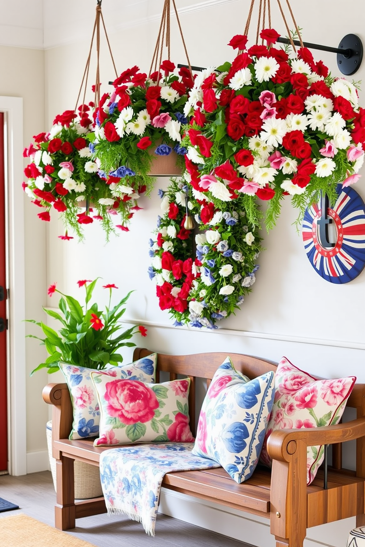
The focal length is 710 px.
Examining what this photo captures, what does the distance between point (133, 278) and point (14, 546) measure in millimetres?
1490

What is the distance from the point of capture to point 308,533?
117 inches

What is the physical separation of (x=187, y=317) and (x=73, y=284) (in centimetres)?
123

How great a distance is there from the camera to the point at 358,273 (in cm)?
274

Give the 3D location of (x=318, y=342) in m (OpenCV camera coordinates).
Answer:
(0.56, 0.28, 2.91)

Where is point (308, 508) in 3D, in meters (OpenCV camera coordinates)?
(0.44, 0.81, 2.46)

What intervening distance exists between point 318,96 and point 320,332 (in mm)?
1202

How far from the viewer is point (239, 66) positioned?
2.03m

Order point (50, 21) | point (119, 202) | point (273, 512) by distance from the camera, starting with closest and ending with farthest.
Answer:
point (273, 512) → point (119, 202) → point (50, 21)

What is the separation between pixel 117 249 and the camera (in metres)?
4.01

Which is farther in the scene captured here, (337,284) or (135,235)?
(135,235)

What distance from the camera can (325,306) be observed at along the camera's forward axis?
2.91 m

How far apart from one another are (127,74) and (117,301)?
68.4 inches

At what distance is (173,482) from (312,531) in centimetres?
66

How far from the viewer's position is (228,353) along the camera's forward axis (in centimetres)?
325

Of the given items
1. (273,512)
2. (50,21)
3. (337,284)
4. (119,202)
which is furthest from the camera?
(50,21)

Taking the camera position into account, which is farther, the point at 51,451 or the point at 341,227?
the point at 51,451

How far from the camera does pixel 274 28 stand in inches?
121

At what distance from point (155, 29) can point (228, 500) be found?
2387 millimetres

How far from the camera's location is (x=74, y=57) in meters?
4.27

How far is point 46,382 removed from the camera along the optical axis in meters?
4.57

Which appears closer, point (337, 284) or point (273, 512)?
point (273, 512)

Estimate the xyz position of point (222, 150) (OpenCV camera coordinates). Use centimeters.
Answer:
(11, -35, 203)
